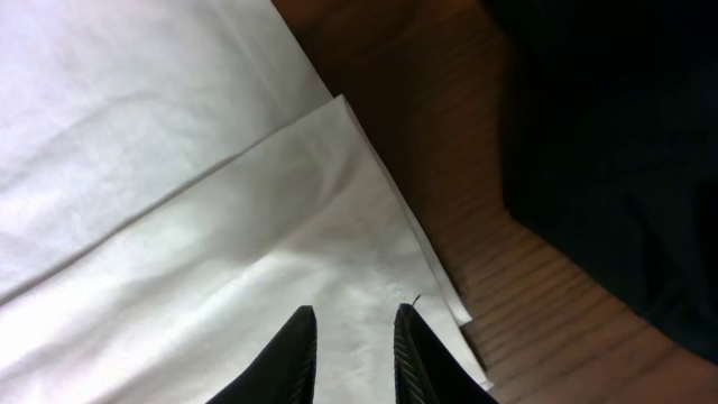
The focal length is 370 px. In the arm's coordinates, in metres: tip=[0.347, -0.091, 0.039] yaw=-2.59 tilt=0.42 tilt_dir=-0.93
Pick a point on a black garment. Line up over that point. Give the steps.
Black garment: at (611, 157)
Where the gripper would land: (360, 287)
Gap right in the image: about 0.077 m
Gap up in the image: about 0.049 m
Image right, in the arm's axes = (cos(yaw), sin(yaw)) = (cos(-2.59), sin(-2.59)) = (-0.852, -0.524)
Image up, in the arm's axes = (-sin(yaw), cos(yaw)) = (0.524, -0.852)
Move = gap right * image right + gap up * image up = 0.077 * (-0.852, -0.524) + 0.049 * (0.524, -0.852) = (-0.040, -0.082) m
Goal = tip + move = (0.347, -0.091) + (-0.040, -0.082) = (0.307, -0.173) m
Distance to move = sqrt((-0.040)^2 + (-0.082)^2) = 0.091 m
Lined up before the move (within 0.02 m)? 0.091 >= 0.02, so no
